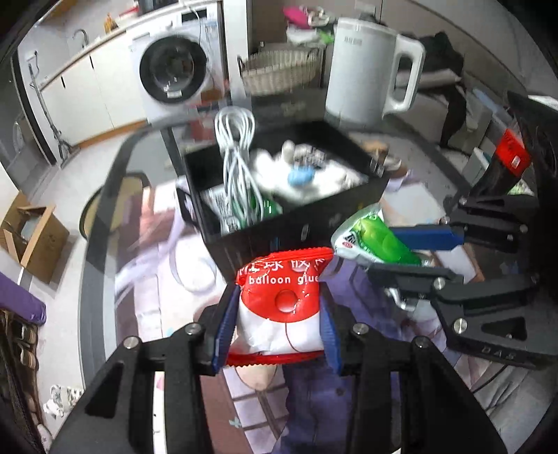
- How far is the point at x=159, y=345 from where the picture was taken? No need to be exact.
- Close to 7cm.
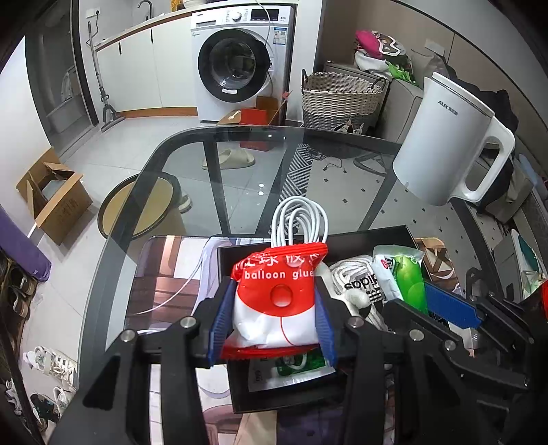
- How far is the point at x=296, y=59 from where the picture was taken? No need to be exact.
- Close to 88cm.
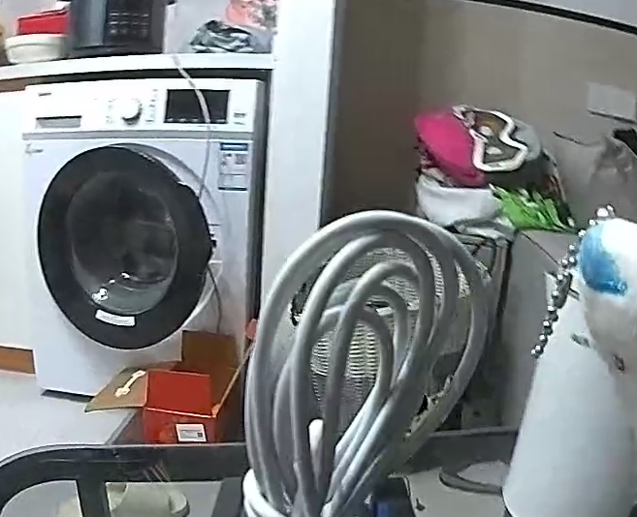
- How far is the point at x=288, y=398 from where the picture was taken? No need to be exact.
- Close to 9cm.
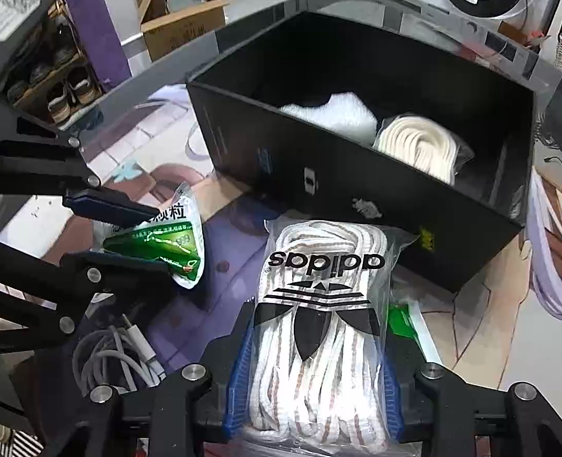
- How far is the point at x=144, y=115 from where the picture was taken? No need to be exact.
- Close to 26cm.
